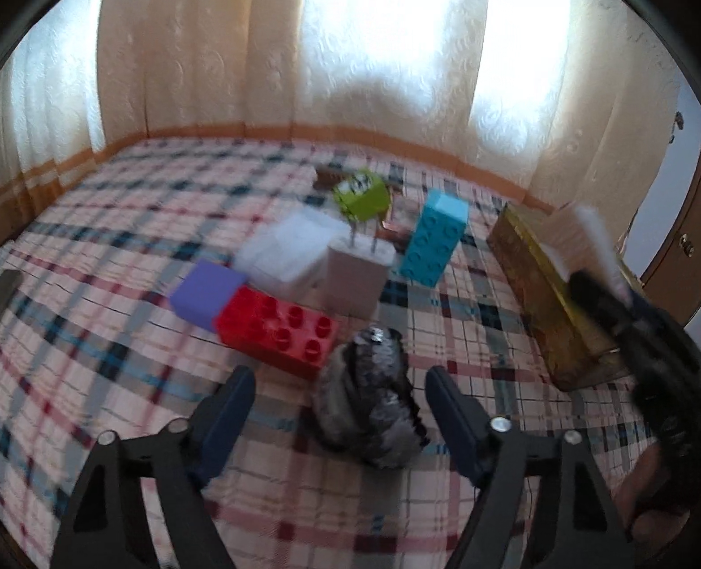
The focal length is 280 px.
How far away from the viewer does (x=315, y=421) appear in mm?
124

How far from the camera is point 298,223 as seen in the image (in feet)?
0.66

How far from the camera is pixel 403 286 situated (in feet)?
0.67

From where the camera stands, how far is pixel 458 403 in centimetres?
8.2

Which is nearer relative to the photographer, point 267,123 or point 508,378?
point 508,378

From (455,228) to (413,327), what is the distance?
7.1 centimetres

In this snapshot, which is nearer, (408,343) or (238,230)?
(408,343)

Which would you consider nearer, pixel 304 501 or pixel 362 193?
pixel 304 501

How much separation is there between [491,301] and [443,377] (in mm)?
145

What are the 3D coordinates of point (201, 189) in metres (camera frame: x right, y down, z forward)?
(-0.167, -0.110, 0.264)

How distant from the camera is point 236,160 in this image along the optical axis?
330 mm

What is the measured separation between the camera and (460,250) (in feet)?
0.85

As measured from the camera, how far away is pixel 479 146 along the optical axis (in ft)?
1.21

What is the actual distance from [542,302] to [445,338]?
3.92 inches

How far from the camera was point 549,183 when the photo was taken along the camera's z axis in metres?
0.38

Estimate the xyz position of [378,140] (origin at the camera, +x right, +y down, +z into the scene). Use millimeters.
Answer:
(48, -239, 410)

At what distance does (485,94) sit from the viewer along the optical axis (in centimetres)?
30.1

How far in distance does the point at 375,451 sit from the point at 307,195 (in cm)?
24.9

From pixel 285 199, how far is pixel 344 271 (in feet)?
0.49

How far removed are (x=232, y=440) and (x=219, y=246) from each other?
16.5cm

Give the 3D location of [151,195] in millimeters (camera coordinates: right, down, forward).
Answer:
(-231, -108, 246)

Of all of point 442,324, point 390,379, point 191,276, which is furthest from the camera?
point 442,324

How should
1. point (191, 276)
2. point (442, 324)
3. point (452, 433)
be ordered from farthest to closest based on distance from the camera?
point (442, 324) > point (191, 276) > point (452, 433)
